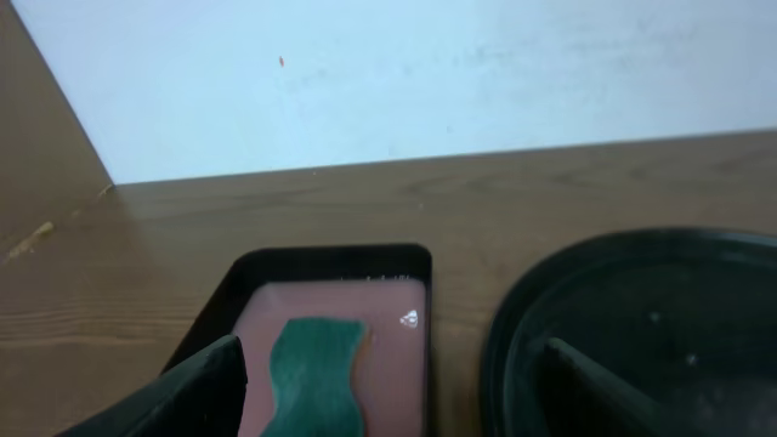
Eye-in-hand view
the green sponge at (317, 369) side-to-side offset from the jaws: left by 5.0 cm
fingers-to-green sponge at (317, 369) vertical offset, tool frame: down by 14.0 cm
forward distance from the fingertips along the tool axis to the green sponge at (317, 369): 12.7 cm
